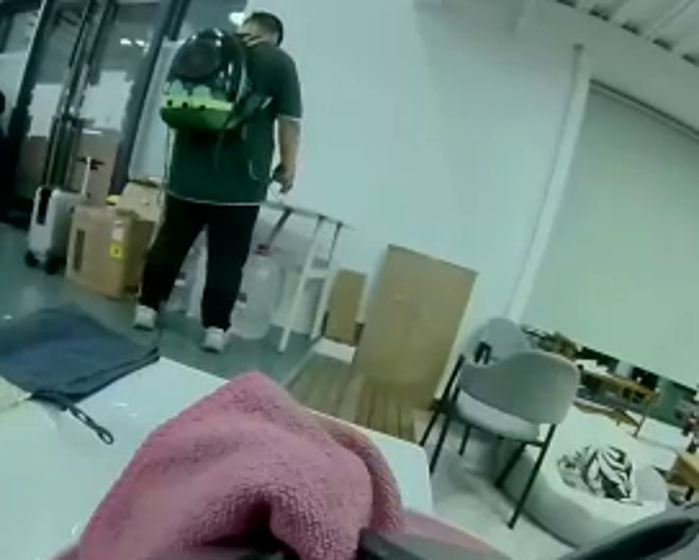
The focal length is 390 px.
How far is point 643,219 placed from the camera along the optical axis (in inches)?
98.20

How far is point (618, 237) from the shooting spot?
250.7 centimetres

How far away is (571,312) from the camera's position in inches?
100.04

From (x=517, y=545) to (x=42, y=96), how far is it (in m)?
4.808

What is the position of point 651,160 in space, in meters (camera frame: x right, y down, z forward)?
(2.172, -0.927, 2.483)

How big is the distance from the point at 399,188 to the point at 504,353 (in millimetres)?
1206

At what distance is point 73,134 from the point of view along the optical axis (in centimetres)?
293.0

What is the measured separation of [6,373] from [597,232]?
3043 mm

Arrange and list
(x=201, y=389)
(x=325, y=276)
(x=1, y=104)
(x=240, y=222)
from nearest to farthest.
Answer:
(x=201, y=389), (x=240, y=222), (x=325, y=276), (x=1, y=104)

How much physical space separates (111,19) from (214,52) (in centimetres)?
261.1

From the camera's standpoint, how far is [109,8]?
2.842m

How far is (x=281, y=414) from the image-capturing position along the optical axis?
11.0 cm

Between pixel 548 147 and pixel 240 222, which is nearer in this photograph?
pixel 240 222

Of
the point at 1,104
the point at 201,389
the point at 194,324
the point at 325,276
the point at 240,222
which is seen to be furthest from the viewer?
the point at 1,104

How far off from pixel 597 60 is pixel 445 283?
1.927m

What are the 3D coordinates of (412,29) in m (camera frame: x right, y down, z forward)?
(0.428, -1.677, 2.454)

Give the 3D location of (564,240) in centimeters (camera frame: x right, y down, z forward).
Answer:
(145.1, -30.0, 252.7)

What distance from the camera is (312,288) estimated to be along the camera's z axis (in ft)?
7.782

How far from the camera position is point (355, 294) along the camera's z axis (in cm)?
254.6

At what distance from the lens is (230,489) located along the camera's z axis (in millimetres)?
86

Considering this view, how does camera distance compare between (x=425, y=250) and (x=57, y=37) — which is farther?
(x=57, y=37)

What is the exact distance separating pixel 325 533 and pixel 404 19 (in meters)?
3.011

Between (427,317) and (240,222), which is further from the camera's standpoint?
(427,317)
